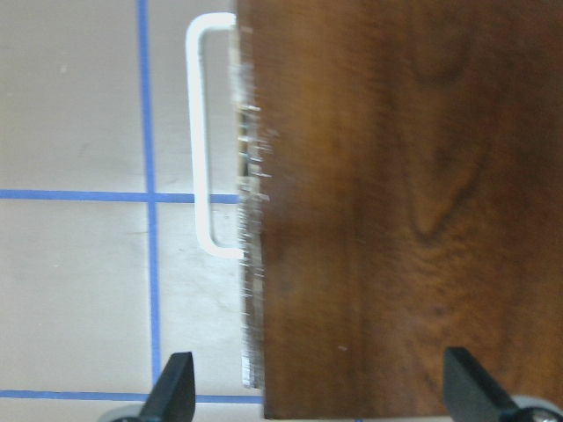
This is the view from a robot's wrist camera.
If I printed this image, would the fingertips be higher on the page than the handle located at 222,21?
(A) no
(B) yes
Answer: A
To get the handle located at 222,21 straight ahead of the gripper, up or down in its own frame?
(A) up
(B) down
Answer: A
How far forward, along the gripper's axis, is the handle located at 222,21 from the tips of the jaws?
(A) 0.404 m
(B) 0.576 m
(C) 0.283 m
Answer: C
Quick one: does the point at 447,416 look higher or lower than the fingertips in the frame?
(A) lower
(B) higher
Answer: A
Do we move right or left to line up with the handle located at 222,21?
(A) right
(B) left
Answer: B
